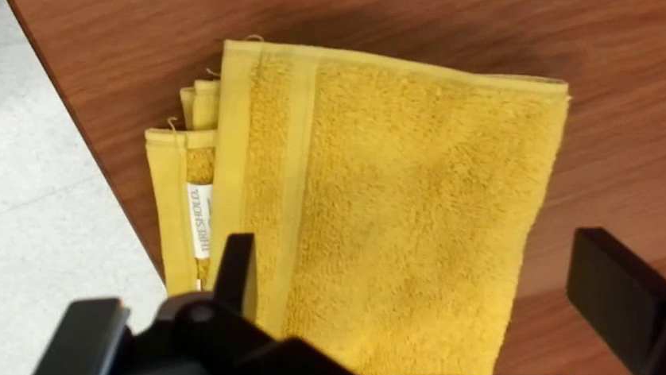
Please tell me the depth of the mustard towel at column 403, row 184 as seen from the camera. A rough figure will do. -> 257mm
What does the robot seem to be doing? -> It looks to be handling or folding a cloth, though one frame can't confirm which.
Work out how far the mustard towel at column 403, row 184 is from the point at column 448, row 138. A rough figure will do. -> 28mm
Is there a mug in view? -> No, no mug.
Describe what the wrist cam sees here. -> A folded yellow towel with a white tag lies on a brown wood-grain surface, with black gripper parts at the lower edge and right side and a pale floor at the left.
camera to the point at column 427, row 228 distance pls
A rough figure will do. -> 262mm
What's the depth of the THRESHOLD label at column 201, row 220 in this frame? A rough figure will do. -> 263mm
